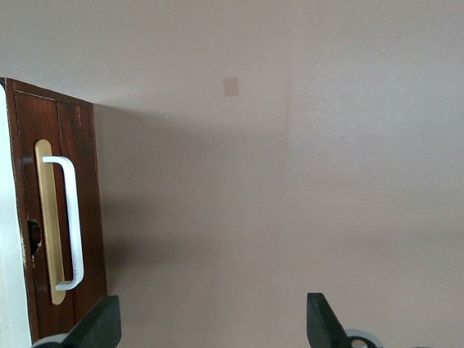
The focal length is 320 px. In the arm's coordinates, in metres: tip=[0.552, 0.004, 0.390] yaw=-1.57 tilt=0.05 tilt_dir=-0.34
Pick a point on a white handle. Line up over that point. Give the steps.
White handle: at (71, 194)
Spot straight below the gripper: (223, 185)
Error right in the image: about -0.185 m
Error up in the image: about 0.011 m (measured in the arm's xy plane; from this camera angle, the point appears below the landing spot)
Image right, in the arm's axes = (cos(yaw), sin(yaw)) = (cos(-1.57), sin(-1.57)) = (0.001, -1.000)
Image up, in the arm's axes = (-sin(yaw), cos(yaw)) = (1.000, 0.001)
Move = error right * image right + error up * image up = -0.185 * (0.001, -1.000) + 0.011 * (1.000, 0.001) = (0.011, 0.185) m
Target = tip + move = (0.552, 0.004) + (0.011, 0.185) = (0.563, 0.189) m
Length of the move = sqrt(0.011^2 + 0.185^2) = 0.185 m
Lined up already (within 0.02 m)? 0.185 >= 0.02, so no
